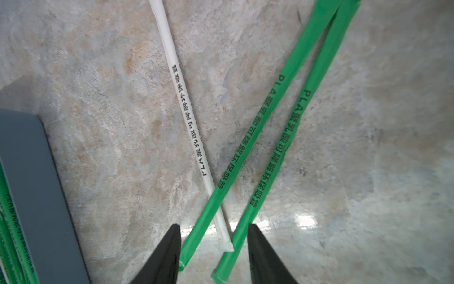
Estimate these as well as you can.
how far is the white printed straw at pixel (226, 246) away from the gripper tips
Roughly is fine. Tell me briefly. About 6 cm.
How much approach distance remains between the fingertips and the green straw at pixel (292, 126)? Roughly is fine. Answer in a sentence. That'd be 5 cm.
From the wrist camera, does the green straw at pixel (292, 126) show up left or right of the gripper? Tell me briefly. Right!
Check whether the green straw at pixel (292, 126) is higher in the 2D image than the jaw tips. Yes.
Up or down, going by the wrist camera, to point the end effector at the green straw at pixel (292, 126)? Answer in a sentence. It's up.
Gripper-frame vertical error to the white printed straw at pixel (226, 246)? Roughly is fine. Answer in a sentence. You'd move 5 cm down.
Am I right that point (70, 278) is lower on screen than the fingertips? Yes.
